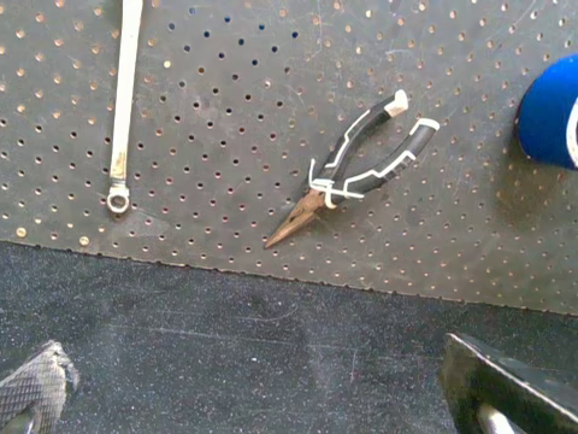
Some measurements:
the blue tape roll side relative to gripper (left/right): Right
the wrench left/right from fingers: Left by 10.5 centimetres
